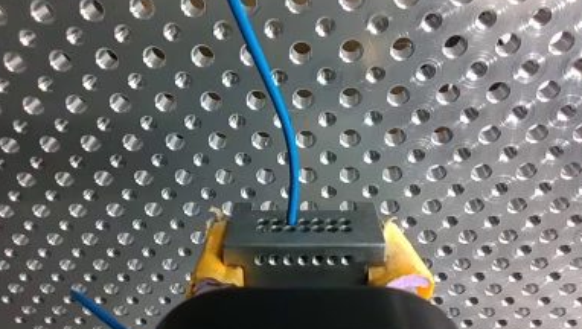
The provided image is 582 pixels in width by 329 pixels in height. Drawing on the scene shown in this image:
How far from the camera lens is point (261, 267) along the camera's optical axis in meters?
0.121

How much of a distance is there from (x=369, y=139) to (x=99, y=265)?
173 mm

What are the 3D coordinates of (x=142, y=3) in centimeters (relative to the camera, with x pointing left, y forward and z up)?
(5.8, 18.1, 6.2)

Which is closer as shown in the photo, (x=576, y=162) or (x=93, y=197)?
(x=576, y=162)

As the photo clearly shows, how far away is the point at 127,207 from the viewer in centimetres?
23.8

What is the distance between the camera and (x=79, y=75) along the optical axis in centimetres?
19.8

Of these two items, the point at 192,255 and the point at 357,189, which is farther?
the point at 192,255

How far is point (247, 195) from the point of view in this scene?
23.1cm

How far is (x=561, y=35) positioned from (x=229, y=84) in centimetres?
13.3

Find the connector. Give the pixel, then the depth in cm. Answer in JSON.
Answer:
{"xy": [303, 236], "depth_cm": 12.1}

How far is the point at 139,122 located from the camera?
0.684 feet

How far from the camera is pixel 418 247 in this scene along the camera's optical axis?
242mm

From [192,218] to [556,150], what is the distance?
0.582 feet

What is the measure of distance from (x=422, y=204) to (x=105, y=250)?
173mm

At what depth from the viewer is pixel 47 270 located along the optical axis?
26.8 centimetres

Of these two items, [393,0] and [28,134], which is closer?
[393,0]

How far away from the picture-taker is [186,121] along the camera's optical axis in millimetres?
208

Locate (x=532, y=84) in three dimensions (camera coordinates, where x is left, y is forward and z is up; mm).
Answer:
(-99, 188, 33)
